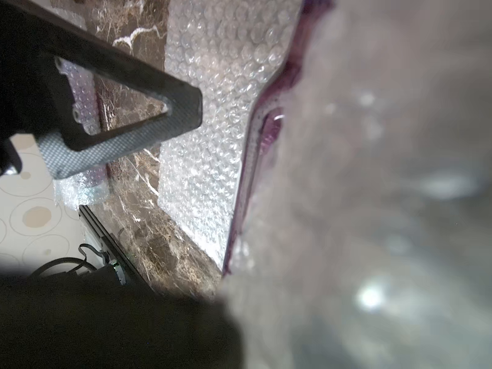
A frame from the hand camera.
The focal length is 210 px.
### Are the gripper fingertips closer than 0.33 m to the bubble wrap @ (228, 39)? True or false?
true

